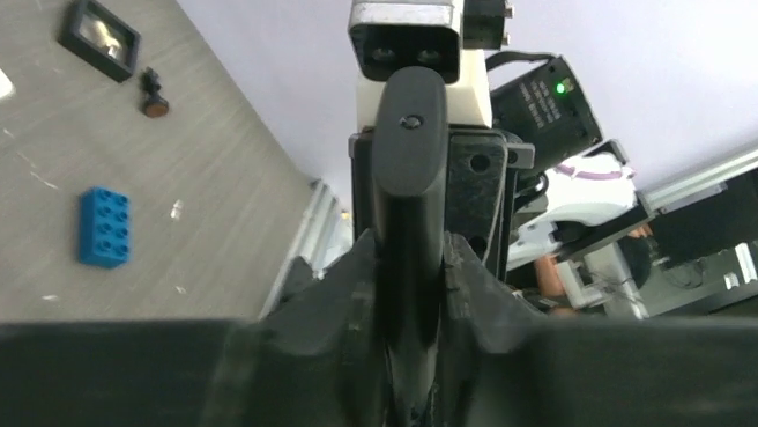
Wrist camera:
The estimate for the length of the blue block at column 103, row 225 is 7 centimetres.
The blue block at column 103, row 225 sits 41 centimetres from the camera.
